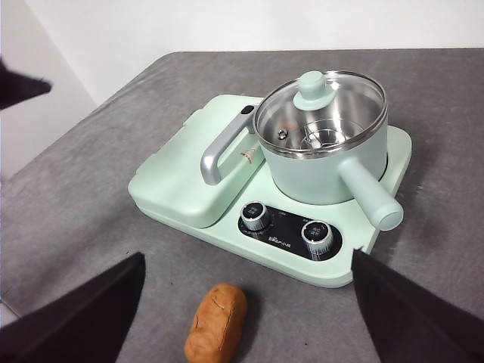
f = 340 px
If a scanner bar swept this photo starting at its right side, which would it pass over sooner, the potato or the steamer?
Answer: The steamer
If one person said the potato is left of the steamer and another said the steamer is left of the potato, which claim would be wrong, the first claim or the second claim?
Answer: The second claim
